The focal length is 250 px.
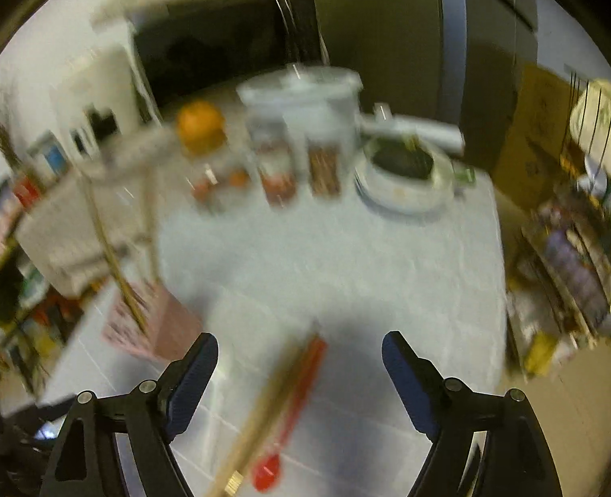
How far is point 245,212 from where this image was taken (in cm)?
42.6

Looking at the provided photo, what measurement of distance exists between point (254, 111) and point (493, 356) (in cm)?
51.7

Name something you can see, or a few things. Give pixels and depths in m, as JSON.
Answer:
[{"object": "white pot", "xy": [303, 103], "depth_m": 0.343}, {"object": "orange", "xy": [201, 127], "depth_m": 0.329}, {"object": "dark squash", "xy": [403, 167], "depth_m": 0.323}, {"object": "chopsticks", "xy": [267, 408], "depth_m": 0.220}]

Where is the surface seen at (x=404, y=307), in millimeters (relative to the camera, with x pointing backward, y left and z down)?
(-283, -124, 71)

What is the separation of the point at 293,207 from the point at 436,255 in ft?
0.80

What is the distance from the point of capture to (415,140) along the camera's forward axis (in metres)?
0.33

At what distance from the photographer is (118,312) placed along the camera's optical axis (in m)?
0.21

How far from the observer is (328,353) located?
258 mm

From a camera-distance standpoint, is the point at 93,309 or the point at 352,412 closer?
the point at 352,412

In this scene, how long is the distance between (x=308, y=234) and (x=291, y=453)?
297mm

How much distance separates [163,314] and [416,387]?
221mm

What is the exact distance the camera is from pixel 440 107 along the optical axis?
1.646 feet

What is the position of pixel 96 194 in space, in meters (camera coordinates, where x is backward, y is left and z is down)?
(-0.468, 0.546, -0.157)

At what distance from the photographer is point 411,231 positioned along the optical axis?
1.175 feet

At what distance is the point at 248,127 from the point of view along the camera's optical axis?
33.4cm

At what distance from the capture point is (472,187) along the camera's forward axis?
0.42 metres

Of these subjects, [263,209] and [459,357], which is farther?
[263,209]

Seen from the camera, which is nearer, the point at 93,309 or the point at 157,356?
the point at 157,356
